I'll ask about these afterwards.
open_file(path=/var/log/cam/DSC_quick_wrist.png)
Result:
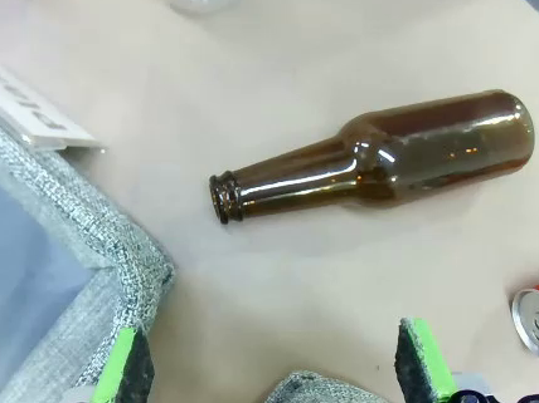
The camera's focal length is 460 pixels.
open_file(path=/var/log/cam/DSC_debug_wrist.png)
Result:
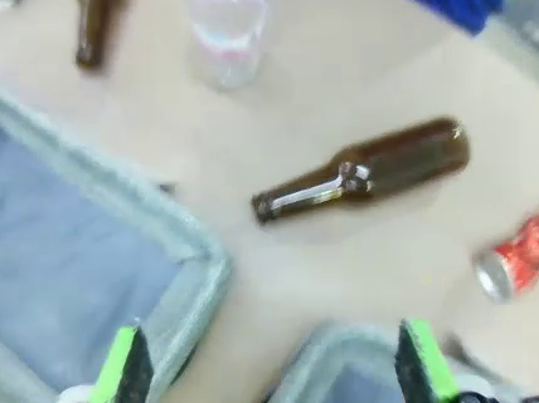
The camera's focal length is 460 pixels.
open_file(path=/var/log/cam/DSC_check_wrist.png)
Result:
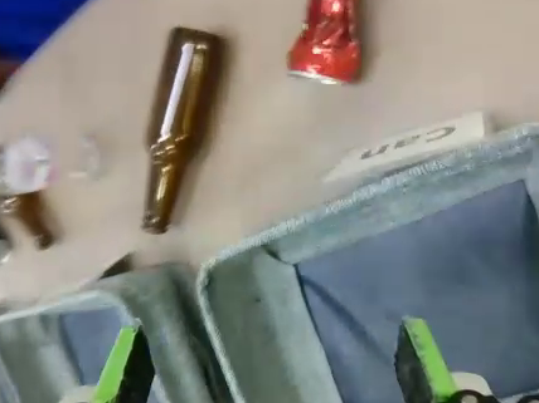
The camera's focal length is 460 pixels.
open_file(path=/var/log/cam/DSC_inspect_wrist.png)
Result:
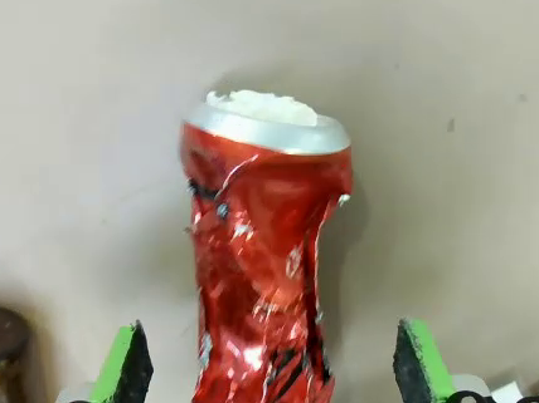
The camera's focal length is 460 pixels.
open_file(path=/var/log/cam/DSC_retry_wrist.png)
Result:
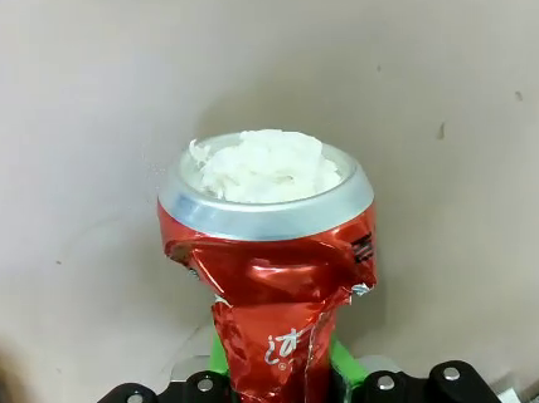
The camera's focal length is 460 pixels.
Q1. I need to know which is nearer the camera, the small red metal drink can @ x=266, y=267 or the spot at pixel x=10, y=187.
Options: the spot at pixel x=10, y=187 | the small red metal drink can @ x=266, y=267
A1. the small red metal drink can @ x=266, y=267

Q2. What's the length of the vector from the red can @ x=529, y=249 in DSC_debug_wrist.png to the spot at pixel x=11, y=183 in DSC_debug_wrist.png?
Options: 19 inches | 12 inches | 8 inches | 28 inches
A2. 19 inches

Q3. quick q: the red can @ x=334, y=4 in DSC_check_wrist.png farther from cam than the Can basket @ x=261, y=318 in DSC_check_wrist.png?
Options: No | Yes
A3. No

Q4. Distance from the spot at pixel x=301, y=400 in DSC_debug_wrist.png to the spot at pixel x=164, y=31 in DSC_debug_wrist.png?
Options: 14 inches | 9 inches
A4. 14 inches

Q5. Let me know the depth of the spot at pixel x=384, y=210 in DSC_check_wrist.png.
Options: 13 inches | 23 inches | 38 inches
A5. 13 inches

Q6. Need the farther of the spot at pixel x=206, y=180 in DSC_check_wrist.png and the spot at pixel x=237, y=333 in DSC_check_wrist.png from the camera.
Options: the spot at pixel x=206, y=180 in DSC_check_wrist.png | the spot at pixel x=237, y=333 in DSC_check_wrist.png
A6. the spot at pixel x=206, y=180 in DSC_check_wrist.png

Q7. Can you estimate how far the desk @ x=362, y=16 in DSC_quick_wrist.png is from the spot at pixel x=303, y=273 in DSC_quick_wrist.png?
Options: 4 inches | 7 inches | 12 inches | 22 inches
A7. 7 inches

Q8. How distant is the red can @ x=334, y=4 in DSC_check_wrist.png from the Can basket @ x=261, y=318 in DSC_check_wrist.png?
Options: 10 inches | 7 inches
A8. 10 inches

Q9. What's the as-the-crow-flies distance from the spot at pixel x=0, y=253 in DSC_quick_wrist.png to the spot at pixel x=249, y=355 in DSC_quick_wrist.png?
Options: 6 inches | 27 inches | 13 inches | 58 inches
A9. 6 inches

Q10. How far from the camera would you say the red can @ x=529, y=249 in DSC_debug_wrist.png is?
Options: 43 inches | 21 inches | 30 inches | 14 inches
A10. 14 inches

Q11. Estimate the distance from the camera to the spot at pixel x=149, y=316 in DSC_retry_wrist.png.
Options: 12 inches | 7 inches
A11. 7 inches

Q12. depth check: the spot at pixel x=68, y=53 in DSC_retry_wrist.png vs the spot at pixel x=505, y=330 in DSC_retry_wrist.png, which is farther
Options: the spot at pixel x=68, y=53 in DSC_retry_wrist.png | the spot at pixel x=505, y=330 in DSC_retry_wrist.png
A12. the spot at pixel x=505, y=330 in DSC_retry_wrist.png

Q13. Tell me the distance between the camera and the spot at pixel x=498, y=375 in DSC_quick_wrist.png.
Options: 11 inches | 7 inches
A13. 11 inches

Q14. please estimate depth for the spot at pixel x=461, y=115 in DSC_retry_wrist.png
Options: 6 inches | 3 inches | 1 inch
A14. 6 inches

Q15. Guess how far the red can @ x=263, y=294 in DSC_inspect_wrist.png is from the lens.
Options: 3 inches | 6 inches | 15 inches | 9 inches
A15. 6 inches

